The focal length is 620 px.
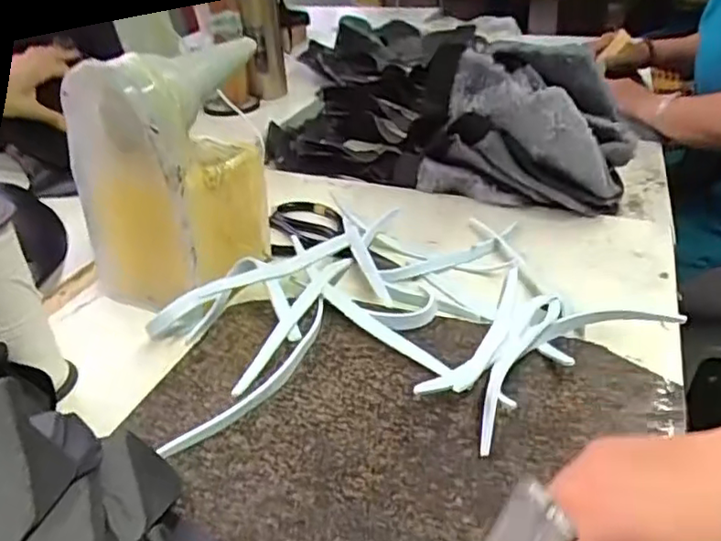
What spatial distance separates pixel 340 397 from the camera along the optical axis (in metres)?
0.420

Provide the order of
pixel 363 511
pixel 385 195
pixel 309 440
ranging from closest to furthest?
pixel 363 511 → pixel 309 440 → pixel 385 195

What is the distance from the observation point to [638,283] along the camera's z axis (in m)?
0.553

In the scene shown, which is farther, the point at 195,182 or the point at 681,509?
the point at 195,182

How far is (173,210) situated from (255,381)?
0.147 metres

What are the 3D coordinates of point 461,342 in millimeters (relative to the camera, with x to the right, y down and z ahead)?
(76, 54, 465)

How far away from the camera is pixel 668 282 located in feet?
1.825

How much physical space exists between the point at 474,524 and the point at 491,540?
0.162 meters

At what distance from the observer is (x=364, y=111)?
0.780 metres

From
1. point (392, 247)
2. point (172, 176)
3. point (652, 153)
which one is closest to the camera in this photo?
point (172, 176)

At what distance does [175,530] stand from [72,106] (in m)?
0.324

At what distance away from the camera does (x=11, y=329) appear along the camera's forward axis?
40.7 centimetres

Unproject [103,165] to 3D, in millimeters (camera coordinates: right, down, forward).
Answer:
(-202, -82, 487)

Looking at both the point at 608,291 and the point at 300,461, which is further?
the point at 608,291

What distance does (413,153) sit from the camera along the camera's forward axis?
72.0 cm

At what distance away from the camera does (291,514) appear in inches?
13.53

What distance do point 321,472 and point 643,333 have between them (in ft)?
1.002

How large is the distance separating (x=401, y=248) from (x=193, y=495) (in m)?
0.327

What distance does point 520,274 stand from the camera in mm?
553

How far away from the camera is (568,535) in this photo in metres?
0.167

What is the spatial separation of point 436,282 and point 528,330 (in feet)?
0.396

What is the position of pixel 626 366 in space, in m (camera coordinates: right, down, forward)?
(0.186, 0.067, 0.433)
